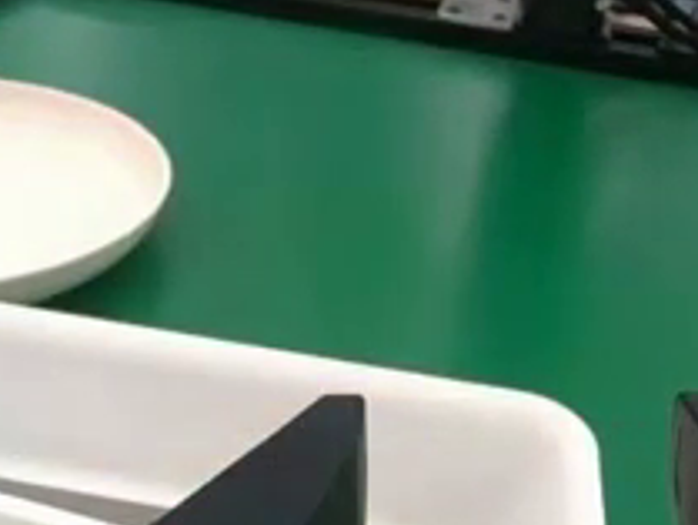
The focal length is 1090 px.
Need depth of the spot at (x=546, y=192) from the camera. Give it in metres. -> 0.545 meters
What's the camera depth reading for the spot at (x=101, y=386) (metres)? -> 0.307 meters
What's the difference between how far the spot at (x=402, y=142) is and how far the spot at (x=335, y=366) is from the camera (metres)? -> 0.282 meters
